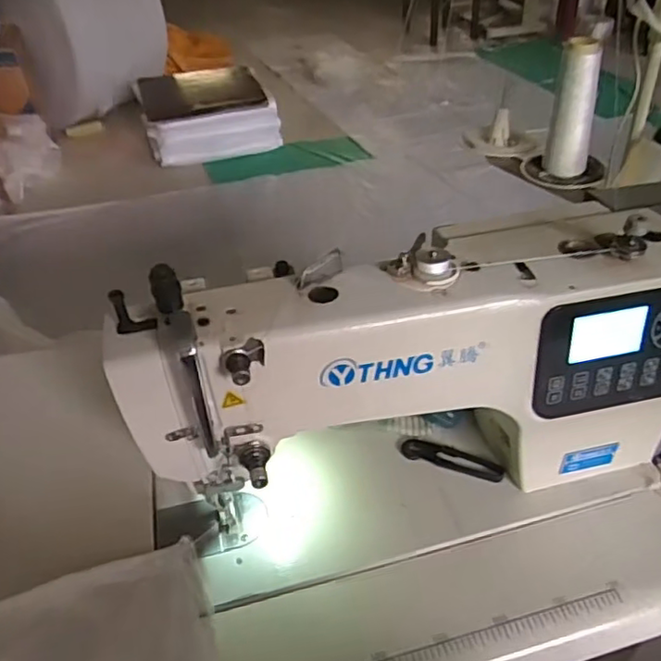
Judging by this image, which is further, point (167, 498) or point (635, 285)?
point (167, 498)

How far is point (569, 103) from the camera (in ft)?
2.723

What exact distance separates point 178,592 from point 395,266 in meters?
0.320

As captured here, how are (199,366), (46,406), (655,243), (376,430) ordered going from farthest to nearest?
(46,406) → (376,430) → (655,243) → (199,366)

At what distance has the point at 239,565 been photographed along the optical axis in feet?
1.753

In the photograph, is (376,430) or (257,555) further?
(376,430)

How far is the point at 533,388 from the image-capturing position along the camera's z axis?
18.89 inches

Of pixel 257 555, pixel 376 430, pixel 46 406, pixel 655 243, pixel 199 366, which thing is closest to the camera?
pixel 199 366

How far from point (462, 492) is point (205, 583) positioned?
0.806 ft

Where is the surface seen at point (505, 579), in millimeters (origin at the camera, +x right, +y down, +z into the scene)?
(146, 208, 494)

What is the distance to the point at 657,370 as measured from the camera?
494 millimetres

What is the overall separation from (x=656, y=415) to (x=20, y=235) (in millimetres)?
2637

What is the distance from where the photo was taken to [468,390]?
1.557ft

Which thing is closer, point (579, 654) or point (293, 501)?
point (579, 654)

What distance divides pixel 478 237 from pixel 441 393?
131 millimetres

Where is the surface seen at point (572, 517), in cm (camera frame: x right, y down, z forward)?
(22.2, 17.2, 54.2)

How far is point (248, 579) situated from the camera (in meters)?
0.525

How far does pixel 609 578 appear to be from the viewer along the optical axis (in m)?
0.500

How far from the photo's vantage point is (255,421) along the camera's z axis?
452 mm

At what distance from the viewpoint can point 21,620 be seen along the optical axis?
1.613 feet

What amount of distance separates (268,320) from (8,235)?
8.424 feet

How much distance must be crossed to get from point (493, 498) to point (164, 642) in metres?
0.312

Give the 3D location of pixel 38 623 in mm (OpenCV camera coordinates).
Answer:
(-229, 231, 489)
